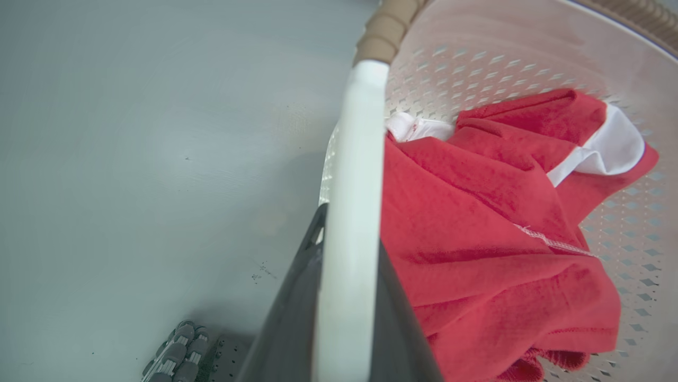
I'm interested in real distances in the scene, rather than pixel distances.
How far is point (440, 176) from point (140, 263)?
39.2cm

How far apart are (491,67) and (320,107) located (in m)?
0.253

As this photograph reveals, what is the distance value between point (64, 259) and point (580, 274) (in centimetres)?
53.0

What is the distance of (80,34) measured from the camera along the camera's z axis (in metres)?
0.301

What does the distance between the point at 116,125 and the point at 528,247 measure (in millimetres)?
452

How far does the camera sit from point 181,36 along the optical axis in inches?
13.25

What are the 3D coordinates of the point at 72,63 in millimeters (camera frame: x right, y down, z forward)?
(-339, -175, 301)

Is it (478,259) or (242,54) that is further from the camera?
(242,54)

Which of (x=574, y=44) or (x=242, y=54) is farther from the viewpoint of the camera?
(x=242, y=54)

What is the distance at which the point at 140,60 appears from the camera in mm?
324

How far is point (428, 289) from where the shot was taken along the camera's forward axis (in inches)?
5.29

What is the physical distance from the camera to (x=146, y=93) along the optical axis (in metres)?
0.328

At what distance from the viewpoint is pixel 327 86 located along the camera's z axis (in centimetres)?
37.4

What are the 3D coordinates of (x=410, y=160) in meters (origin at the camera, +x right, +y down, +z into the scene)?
(0.040, -0.025, 0.149)

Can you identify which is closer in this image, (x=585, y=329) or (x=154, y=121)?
(x=585, y=329)

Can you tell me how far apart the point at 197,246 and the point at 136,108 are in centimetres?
19.8

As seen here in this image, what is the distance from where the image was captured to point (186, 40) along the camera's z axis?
1.110 ft

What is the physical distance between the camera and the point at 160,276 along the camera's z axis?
1.138 ft

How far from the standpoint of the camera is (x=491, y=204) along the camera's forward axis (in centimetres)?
15.3

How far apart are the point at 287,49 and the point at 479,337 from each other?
39.8cm

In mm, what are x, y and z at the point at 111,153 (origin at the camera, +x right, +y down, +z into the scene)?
(-296, -65, 321)
